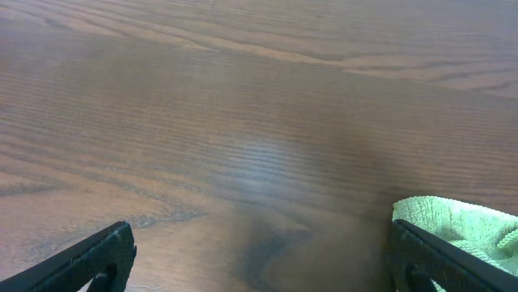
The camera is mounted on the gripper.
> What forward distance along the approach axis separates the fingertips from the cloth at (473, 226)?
7.4 centimetres
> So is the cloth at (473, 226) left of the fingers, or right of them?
right
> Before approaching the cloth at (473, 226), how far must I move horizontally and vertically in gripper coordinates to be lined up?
15.5 centimetres to the right, 5.9 centimetres down
